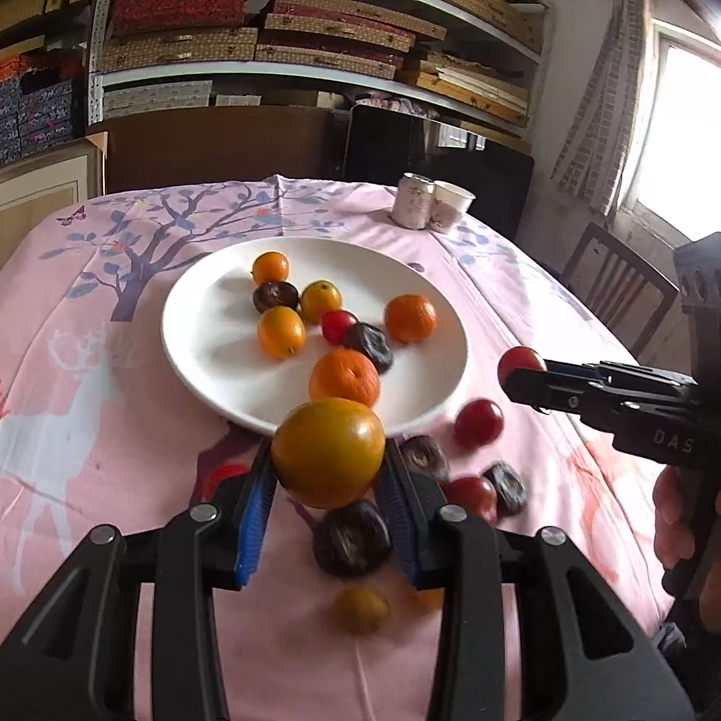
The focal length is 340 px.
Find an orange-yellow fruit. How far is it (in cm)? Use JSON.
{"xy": [326, 451], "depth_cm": 9.7}
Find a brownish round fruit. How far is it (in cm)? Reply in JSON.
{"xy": [360, 609], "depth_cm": 13.3}
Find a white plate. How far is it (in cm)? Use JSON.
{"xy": [209, 316], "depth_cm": 28.2}
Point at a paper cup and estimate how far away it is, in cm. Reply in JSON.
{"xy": [453, 201], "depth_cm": 50.8}
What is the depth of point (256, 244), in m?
0.341
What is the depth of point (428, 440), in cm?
21.6
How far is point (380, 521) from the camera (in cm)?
17.0
